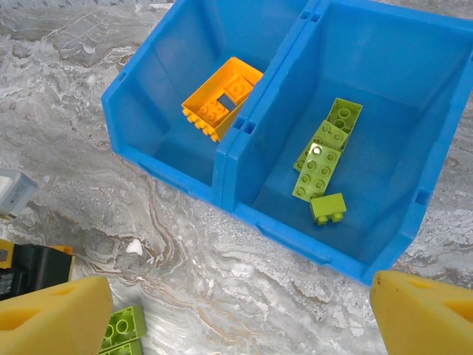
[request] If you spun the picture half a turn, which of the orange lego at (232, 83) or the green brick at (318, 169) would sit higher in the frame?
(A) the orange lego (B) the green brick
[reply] (B) the green brick
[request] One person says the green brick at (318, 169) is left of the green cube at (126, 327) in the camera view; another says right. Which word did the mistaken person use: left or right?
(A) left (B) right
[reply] (A) left
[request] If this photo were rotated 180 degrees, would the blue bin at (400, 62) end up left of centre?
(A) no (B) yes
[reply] (B) yes
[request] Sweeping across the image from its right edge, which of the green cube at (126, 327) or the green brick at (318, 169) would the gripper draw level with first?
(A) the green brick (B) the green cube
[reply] (A) the green brick
